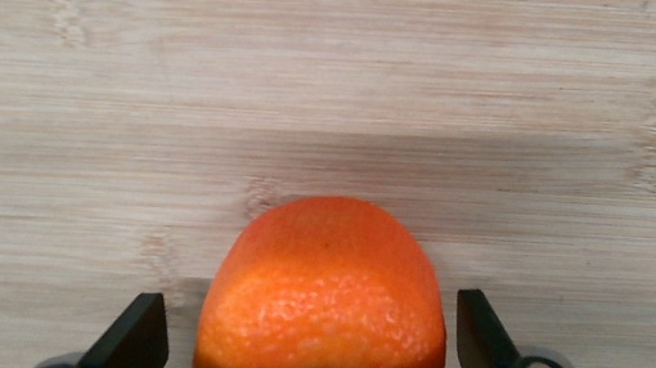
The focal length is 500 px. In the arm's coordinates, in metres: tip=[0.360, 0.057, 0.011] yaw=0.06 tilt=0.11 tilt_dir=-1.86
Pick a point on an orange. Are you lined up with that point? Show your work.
Orange: pixel (322, 342)
Where the gripper would land: (314, 317)
Gap right in the picture ≈ 0.008 m
Gap up in the picture ≈ 0.026 m (measured in the arm's xy plane; from this camera angle, the point appears below the landing spot)
Picture right, in the arm's axes = (cos(yaw), sin(yaw)) = (cos(0.06), sin(0.06)) = (0.998, 0.060)
Picture up, in the arm's axes = (-sin(yaw), cos(yaw)) = (-0.060, 0.998)
Move = gap right × picture right + gap up × picture up = 0.008 × (0.998, 0.060) + 0.026 × (-0.060, 0.998) = (0.006, 0.026) m
Target = tip + move = (0.360, 0.057) + (0.006, 0.026) = (0.366, 0.083) m
Length of the move = √(0.006² + 0.026²) = 0.027 m
Lined up (within 0.02 m)? 0.027 ≥ 0.02, so no
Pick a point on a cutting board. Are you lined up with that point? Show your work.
Cutting board: pixel (142, 88)
Where the gripper would land: (314, 317)
Gap right in the picture ≈ -0.051 m
Gap up in the picture ≈ 0.078 m
Picture right, in the arm's axes = (cos(yaw), sin(yaw)) = (cos(0.06), sin(0.06)) = (0.998, 0.060)
Picture up, in the arm's axes = (-sin(yaw), cos(yaw)) = (-0.060, 0.998)
Move = gap right × picture right + gap up × picture up = -0.051 × (0.998, 0.060) + 0.078 × (-0.060, 0.998) = (-0.056, 0.075) m
Target = tip + move = (0.360, 0.057) + (-0.056, 0.075) = (0.304, 0.132) m
Length of the move = √((-0.056)² + 0.075²) = 0.094 m
Lined up (within 0.02 m)? 0.094 ≥ 0.02, so no
